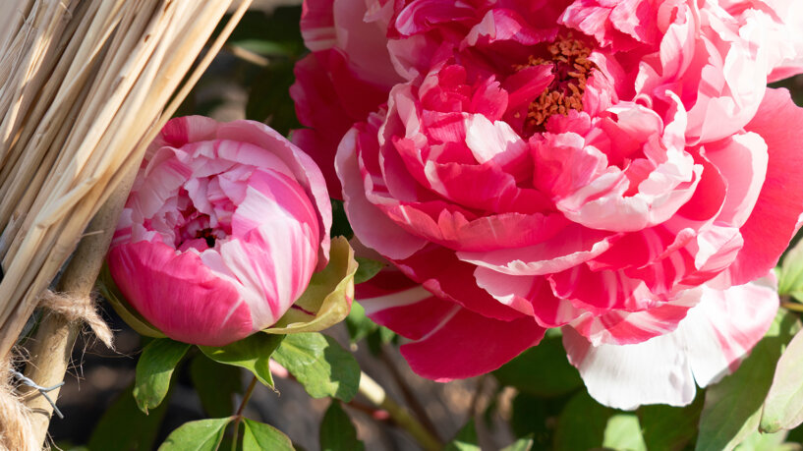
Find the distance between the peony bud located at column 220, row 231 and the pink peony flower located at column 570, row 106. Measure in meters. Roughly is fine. 0.11
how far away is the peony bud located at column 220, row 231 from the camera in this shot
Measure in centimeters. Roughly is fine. 31
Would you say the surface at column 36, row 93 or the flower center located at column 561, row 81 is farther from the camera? flower center located at column 561, row 81
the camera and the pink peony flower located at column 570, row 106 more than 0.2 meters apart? Yes
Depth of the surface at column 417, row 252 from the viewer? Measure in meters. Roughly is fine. 0.33
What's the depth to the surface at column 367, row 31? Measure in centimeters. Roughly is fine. 35
